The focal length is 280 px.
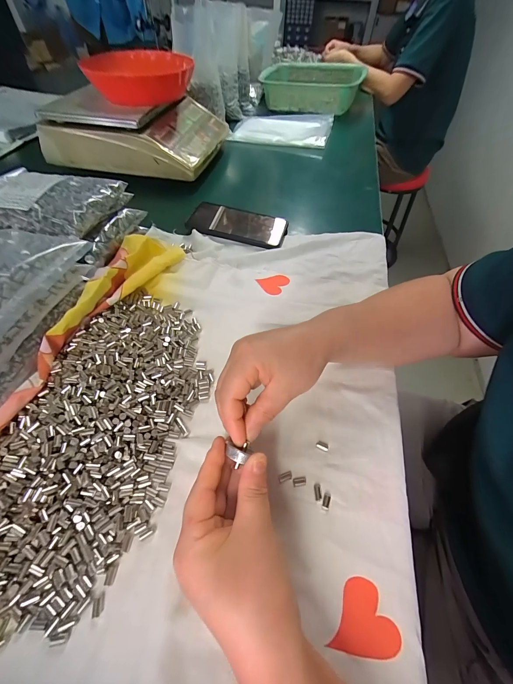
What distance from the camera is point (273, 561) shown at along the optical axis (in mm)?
167

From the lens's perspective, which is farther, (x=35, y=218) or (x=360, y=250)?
(x=360, y=250)

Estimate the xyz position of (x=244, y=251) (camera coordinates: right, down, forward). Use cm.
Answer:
(-1.8, -14.4, 45.2)

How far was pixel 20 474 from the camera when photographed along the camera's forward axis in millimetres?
236

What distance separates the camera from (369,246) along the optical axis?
464 mm

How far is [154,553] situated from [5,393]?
205 mm

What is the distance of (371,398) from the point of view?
0.986ft

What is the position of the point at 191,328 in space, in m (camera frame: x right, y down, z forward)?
(-0.081, -0.017, 0.358)

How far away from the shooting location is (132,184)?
58.7 centimetres

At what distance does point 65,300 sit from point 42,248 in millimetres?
58

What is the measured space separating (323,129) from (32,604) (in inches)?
38.79

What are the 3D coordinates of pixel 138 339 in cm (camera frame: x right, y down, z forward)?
(-13.6, -0.3, 33.0)

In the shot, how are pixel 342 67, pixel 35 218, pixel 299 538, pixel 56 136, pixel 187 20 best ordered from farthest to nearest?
pixel 342 67
pixel 187 20
pixel 56 136
pixel 35 218
pixel 299 538

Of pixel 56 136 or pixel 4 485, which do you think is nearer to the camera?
pixel 4 485

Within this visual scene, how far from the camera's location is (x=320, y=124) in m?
0.76

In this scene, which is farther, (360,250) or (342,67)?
(342,67)

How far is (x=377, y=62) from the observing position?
1196mm

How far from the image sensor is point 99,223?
0.39m

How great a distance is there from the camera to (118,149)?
53.5 cm

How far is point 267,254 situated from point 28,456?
371mm

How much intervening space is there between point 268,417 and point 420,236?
1.70 metres

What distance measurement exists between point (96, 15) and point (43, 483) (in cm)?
212.9

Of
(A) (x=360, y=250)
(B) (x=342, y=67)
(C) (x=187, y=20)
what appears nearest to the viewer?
(A) (x=360, y=250)
